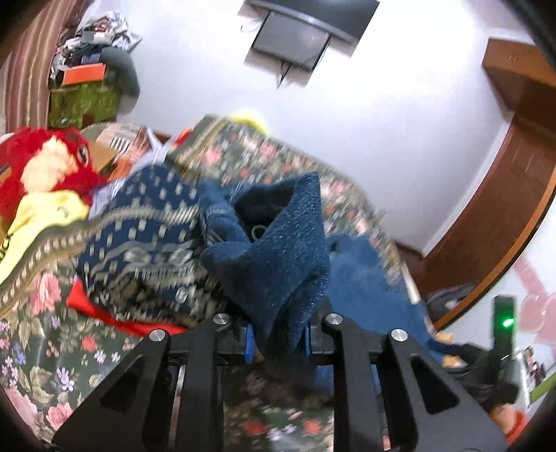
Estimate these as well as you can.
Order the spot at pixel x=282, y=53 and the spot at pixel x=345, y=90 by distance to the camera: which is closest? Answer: The spot at pixel x=282, y=53.
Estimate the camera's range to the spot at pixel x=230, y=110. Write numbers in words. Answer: One hundred twenty centimetres.
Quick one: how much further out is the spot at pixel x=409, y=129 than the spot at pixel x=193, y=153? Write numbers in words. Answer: Eighty centimetres.
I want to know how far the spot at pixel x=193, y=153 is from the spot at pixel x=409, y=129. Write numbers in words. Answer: One hundred fifty centimetres.
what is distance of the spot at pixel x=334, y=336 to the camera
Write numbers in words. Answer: Seven centimetres.
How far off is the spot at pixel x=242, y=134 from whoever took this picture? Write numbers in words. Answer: Fifty-five centimetres.
